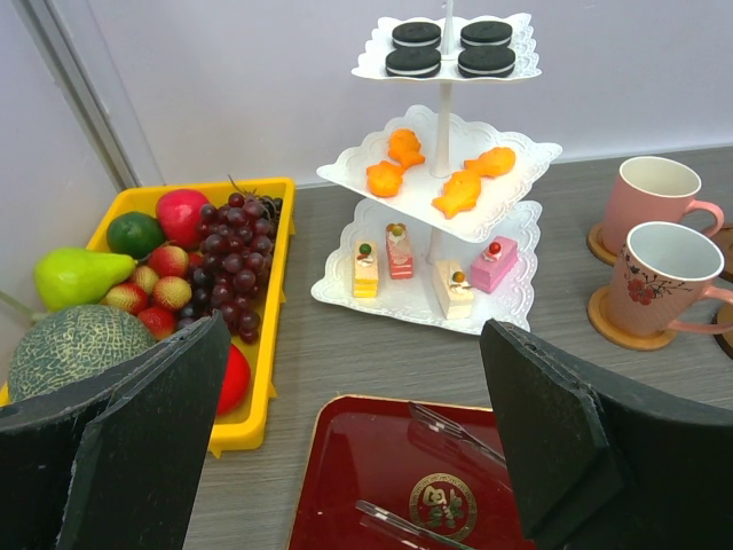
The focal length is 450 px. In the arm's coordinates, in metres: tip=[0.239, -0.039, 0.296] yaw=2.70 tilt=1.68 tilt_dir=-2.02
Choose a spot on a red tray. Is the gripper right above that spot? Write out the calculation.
Red tray: pixel (375, 455)
Going straight down, the gripper lands: below the picture
Offset right in the picture ≈ -0.006 m
Offset up in the picture ≈ 0.085 m
Picture right, in the arm's axes = (cos(yaw), sin(yaw)) = (cos(2.70), sin(2.70)) = (-0.904, 0.427)
Picture up, in the arm's axes = (-sin(yaw), cos(yaw)) = (-0.427, -0.904)
Move = offset right × picture right + offset up × picture up = -0.006 × (-0.904, 0.427) + 0.085 × (-0.427, -0.904) = (-0.031, -0.079) m
Goal = tip + move = (0.239, -0.039) + (-0.031, -0.079) = (0.208, -0.118) m
Distance to move = √((-0.031)² + (-0.079)²) = 0.085 m
Lined up (within 0.02 m)? 0.085 ≥ 0.02, so no
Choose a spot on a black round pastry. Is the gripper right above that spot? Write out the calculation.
Black round pastry: pixel (406, 62)
Going straight down, the gripper lands: below the picture
Offset right in the picture ≈ 0.035 m
Offset up in the picture ≈ 0.289 m
Picture right, in the arm's axes = (cos(yaw), sin(yaw)) = (cos(2.70), sin(2.70)) = (-0.904, 0.427)
Picture up, in the arm's axes = (-sin(yaw), cos(yaw)) = (-0.427, -0.904)
Move = offset right × picture right + offset up × picture up = 0.035 × (-0.904, 0.427) + 0.289 × (-0.427, -0.904) = (-0.155, -0.246) m
Goal = tip + move = (0.239, -0.039) + (-0.155, -0.246) = (0.084, -0.285) m
Distance to move = √((-0.155)² + (-0.246)²) = 0.291 m
Lined up (within 0.02 m)? 0.291 ≥ 0.02, so no
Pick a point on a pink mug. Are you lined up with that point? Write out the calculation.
Pink mug: pixel (665, 291)
Going straight down, the gripper lands: below the picture
Offset right in the picture ≈ 0.264 m
Offset up in the picture ≈ 0.185 m
Picture right, in the arm's axes = (cos(yaw), sin(yaw)) = (cos(2.70), sin(2.70)) = (-0.904, 0.427)
Picture up, in the arm's axes = (-sin(yaw), cos(yaw)) = (-0.427, -0.904)
Move = offset right × picture right + offset up × picture up = 0.264 × (-0.904, 0.427) + 0.185 × (-0.427, -0.904) = (-0.318, -0.055) m
Goal = tip + move = (0.239, -0.039) + (-0.318, -0.055) = (-0.079, -0.094) m
Distance to move = √((-0.318)² + (-0.055)²) = 0.323 m
Lined up (within 0.02 m)? 0.323 ≥ 0.02, so no
